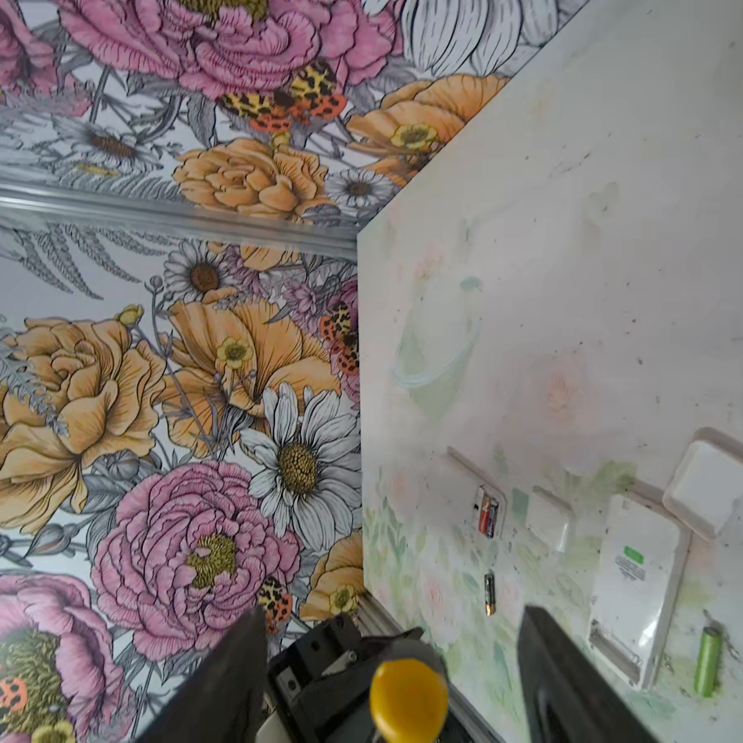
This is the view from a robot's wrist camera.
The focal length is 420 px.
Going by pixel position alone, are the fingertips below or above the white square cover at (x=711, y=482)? below
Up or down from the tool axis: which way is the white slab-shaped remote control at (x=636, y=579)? down
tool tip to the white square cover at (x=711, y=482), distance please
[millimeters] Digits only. 287
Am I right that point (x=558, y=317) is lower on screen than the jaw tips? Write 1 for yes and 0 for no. 0
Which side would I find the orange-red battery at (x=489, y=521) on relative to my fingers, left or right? right
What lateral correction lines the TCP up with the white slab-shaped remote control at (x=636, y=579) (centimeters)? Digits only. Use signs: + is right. 18.8
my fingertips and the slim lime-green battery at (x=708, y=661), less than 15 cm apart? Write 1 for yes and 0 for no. 0
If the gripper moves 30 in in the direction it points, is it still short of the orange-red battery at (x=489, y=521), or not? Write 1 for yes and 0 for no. 0
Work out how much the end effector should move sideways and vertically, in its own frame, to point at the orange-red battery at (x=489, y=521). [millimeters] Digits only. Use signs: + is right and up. (119, -259)
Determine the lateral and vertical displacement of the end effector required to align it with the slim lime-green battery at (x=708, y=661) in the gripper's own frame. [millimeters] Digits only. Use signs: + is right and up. (215, -189)
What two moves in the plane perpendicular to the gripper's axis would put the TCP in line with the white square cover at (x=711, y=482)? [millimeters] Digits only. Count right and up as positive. (219, -90)
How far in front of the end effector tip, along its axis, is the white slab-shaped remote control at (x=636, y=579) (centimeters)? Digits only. 15.8
